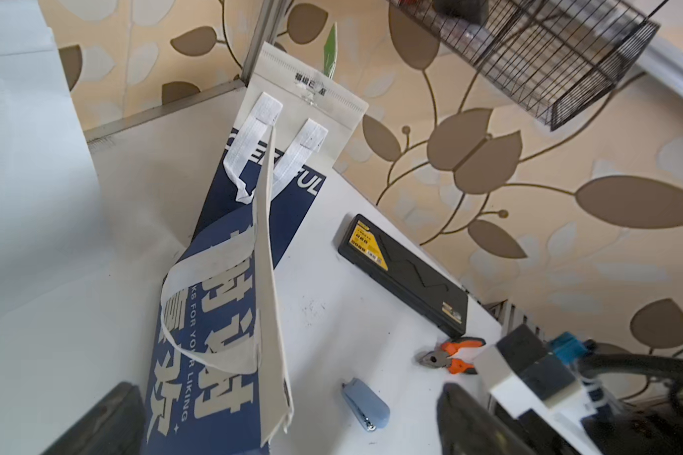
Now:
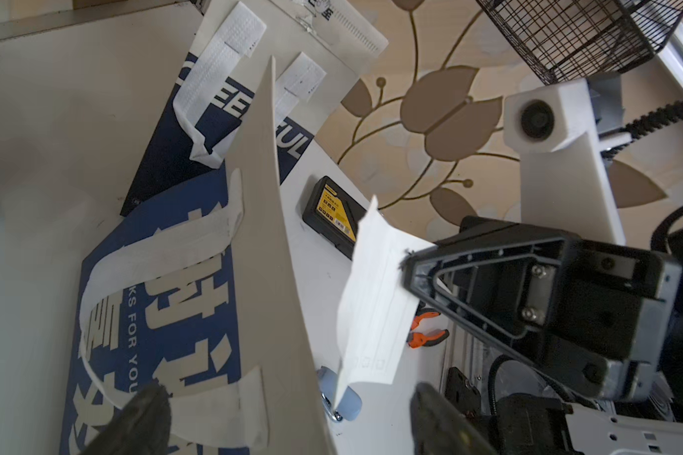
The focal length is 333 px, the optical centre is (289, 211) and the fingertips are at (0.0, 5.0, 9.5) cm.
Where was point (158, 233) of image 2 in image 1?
[211, 248]
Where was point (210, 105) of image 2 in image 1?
[249, 161]
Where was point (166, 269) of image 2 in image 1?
[215, 272]
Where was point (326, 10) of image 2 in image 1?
[321, 89]
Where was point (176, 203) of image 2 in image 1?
[222, 228]
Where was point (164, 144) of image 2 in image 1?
[218, 191]
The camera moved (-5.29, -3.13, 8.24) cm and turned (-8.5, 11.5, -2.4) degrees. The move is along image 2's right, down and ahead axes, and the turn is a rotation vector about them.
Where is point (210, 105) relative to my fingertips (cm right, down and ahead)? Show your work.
Match in image 1: (249, 161)
Lens distortion: small
With the camera's turn undone = (249, 161) rotated by (8.5, -11.5, 2.4) degrees = (179, 102)
Shift in x = 179 - 210 = -31 px
Pixels from centre = 179 - 289 = -110 px
Depth = (focal length * move right - pixels from centre * move ahead) / shift = (333 * (-5.29) - (-110) * 8.24) / (-31) = (-1761.57 - (-906.4)) / (-31) = -855.17 / (-31) = 27.6 cm
Right of the camera ~ -6.5 cm
Down from the camera ~ -8.2 cm
Offset = (right, down, depth) - fingertips = (-6.5, -8.2, 27.6) - (0.0, 5.0, 9.5) = (-6.5, -13.2, 18.1) cm
Between the fingers? no
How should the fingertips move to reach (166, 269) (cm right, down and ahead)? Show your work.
Match in image 1: (215, 272)
Lens distortion: small
With the camera's turn undone = (215, 272) rotated by (8.5, -11.5, 2.4) degrees = (141, 219)
Shift in y = 219 - 269 = -50 px
Pixels from centre = 219 - 211 = 8 px
Depth = (focal length * move down - pixels from centre * move ahead) / shift = (333 * (-3.13) - 8 * 8.24) / (-50) = (-1042.29 - 65.92) / (-50) = -1108.21 / (-50) = 22.2 cm
Right of the camera ~ -8.2 cm
Down from the camera ~ 3.6 cm
Offset = (right, down, depth) - fingertips = (-8.2, 3.6, 22.2) - (0.0, 5.0, 9.5) = (-8.2, -1.4, 12.7) cm
Between the fingers? no
